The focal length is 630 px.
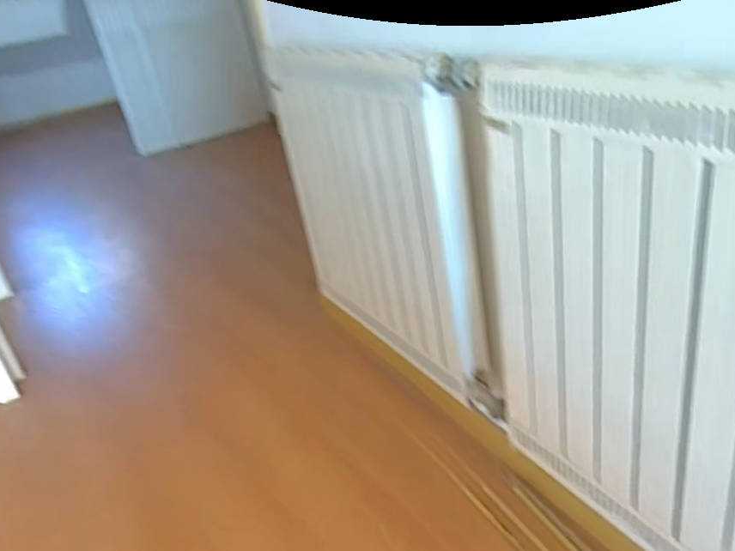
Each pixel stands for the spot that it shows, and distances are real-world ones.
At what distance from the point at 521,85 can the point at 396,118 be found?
32.3 centimetres

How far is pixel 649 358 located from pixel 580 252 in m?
0.150

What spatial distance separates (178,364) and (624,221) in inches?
61.72

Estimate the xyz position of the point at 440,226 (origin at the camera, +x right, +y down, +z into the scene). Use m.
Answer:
(0.123, -0.083, 1.050)

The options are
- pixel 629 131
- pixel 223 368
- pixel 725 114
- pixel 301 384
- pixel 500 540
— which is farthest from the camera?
pixel 223 368

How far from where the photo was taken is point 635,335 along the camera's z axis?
73.3 cm

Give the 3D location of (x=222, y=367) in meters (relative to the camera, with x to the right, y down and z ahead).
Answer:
(-0.416, 0.266, 1.831)

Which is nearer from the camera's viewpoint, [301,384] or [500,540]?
[500,540]

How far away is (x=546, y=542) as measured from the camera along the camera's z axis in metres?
1.118

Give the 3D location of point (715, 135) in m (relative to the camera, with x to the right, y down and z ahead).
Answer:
(0.314, -0.127, 0.549)

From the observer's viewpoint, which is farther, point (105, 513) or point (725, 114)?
point (105, 513)

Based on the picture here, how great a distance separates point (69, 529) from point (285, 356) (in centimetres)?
65.0

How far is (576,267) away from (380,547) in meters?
0.691

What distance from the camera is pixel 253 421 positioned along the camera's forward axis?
1559mm

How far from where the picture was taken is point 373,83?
1.051 metres

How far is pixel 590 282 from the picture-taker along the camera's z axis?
2.520 ft

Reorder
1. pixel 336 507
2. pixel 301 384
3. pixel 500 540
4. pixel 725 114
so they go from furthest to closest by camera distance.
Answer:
pixel 301 384 > pixel 336 507 > pixel 500 540 > pixel 725 114

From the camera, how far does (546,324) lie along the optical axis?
0.879 metres

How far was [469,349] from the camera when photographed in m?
1.166

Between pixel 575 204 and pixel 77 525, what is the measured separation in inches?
50.90

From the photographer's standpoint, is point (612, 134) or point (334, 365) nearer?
point (612, 134)

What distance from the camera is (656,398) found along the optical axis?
74.2 centimetres

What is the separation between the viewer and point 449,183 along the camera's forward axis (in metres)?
1.024
